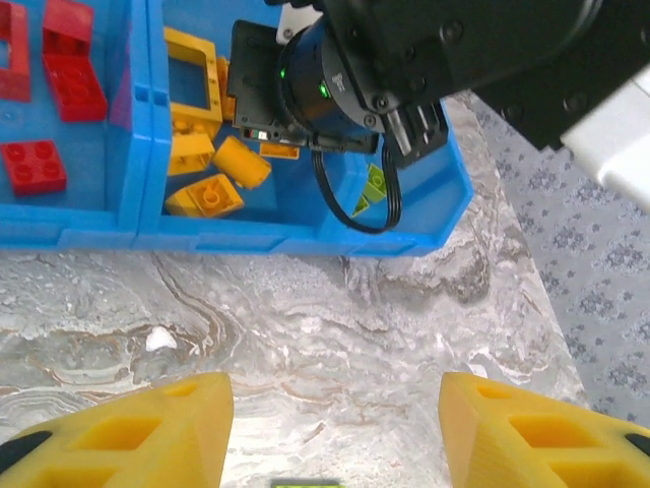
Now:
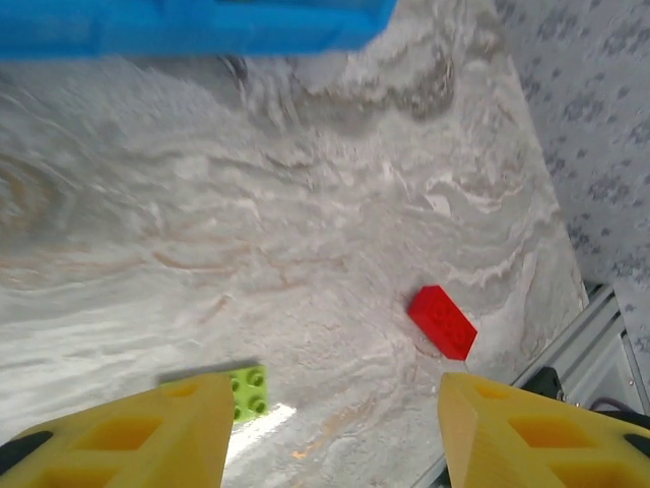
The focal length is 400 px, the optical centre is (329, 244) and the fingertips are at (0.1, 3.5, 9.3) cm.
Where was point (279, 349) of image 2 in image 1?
[355, 476]
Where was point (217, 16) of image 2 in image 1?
[347, 237]
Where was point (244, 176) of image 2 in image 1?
[342, 334]
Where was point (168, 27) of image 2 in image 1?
[314, 241]
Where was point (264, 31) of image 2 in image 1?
[368, 244]
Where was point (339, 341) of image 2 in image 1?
[399, 478]
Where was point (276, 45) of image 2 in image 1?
[372, 251]
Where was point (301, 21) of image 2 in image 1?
[392, 240]
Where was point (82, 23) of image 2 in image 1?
[271, 238]
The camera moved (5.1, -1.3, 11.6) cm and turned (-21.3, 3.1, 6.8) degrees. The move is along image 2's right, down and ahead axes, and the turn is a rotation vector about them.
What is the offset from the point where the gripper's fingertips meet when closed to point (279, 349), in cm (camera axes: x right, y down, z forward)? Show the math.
In image 1: (355, 476)
Lens distortion: small
Corrected for the turn = (355, 476) rotated by (21.3, -3.1, -6.8) degrees = (347, 303)
Disparity in x = 347 − 279 = 68 px
Pixels from centre = 347 − 329 = 18 px
Depth = (focal length × move right − pixels from centre × move ahead) / disparity = (400 × 5.1 − 18 × 11.6) / 68 = (2040 − 208.8) / 68 = 1831.2 / 68 = 26.9 cm
Right of the camera = (x − centre x) × depth / focal length = (279 − 329) × 26.9 / 400 = -3.4 cm
Down from the camera = (y − centre y) × depth / focal length = (349 − 244) × 26.9 / 400 = 7.1 cm
From the fingertips = (right, down, depth) − fingertips = (-3.4, 7.1, 26.9) − (0.1, 3.5, 9.3) = (-3.5, 3.6, 17.6) cm
If I closed now, would that point be between the fingertips? no
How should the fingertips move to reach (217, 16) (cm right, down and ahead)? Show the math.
In image 1: (347, 237)
Lens distortion: small
Corrected for the turn = (347, 237) rotated by (21.3, -3.1, -6.8) degrees = (315, 79)
Disparity in x = 315 − 217 = 98 px
Pixels from centre = 315 − 329 = -14 px
Depth = (focal length × move right − pixels from centre × move ahead) / disparity = (400 × 5.1 − (-14) × 11.6) / 98 = (2040 − (-162.4)) / 98 = 2202.4 / 98 = 22.5 cm
Right of the camera ≈ -6.4 cm
Down from the camera ≈ -13.0 cm
From the fingertips = (right, down, depth) − fingertips = (-6.4, -13.0, 22.5) − (0.1, 3.5, 9.3) = (-6.5, -16.5, 13.2) cm
If I closed now, would that point be between the fingertips? no
